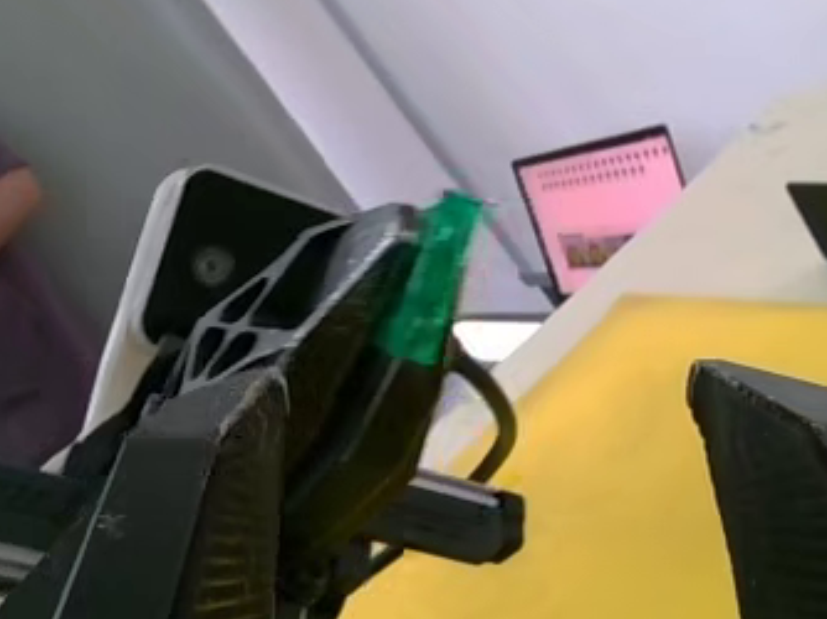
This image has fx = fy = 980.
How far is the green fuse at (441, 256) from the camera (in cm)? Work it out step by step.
Real size ≈ 2.1 cm
Edges: (406, 359), (464, 193)
Apparent size = √((464 − 406)² + (359 − 193)²) = 176 px
Depth = focal length × real size ÷ apparent size = 980 × 2.1 ÷ 176 = 11.7 cm
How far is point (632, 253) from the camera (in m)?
0.842
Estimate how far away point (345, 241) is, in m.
0.142
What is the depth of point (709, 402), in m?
0.102
